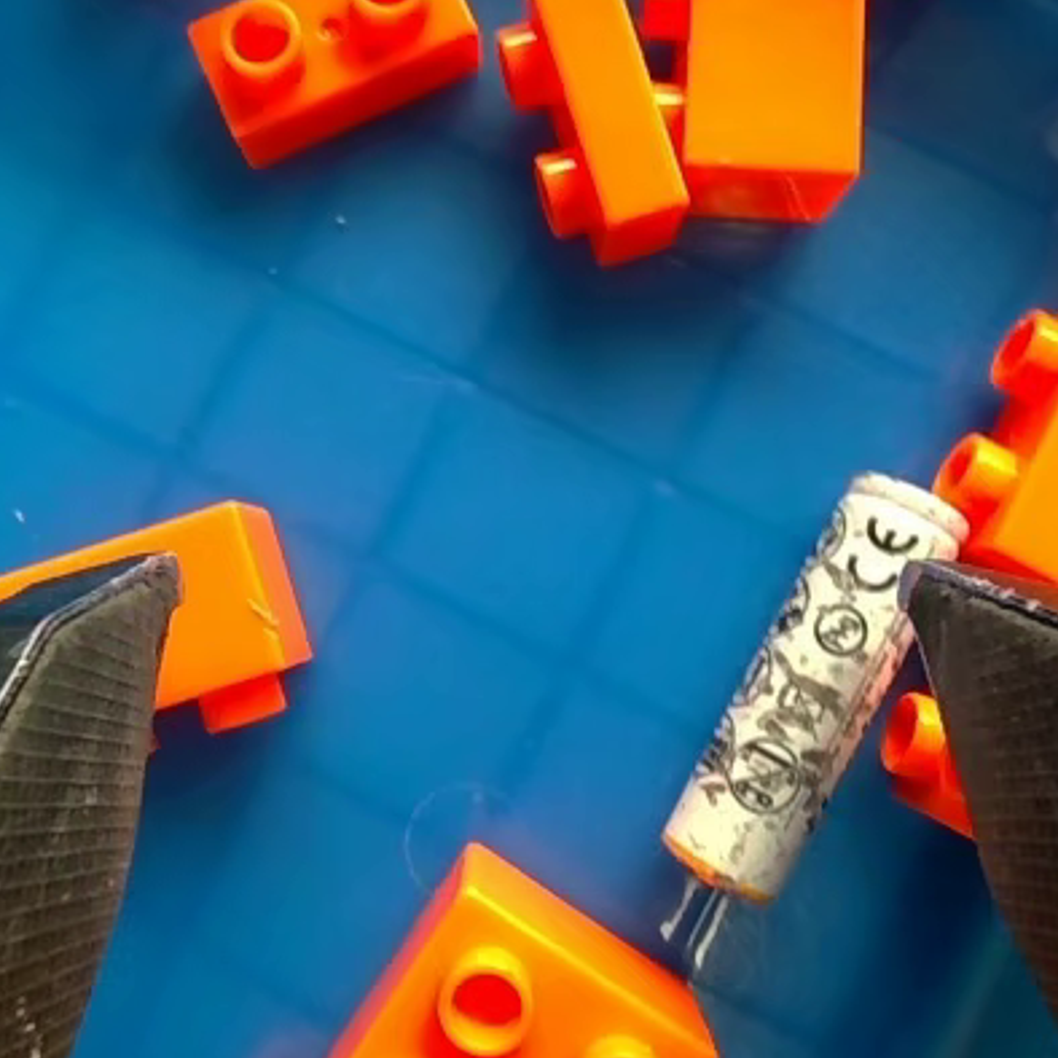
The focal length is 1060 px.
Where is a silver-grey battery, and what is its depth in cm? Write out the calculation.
Position in the image: (755, 796)
Edge pixels: (709, 881), (918, 490)
Apparent span = √((918 − 709)² + (881 − 490)²) = 443 px
Physical span ≈ 5.1 cm
Depth = focal length × physical span / apparent span = 1060 × 5.1 / 443 = 12.2 cm
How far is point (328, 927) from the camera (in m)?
0.133
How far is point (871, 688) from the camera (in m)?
0.121
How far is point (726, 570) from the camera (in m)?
0.135
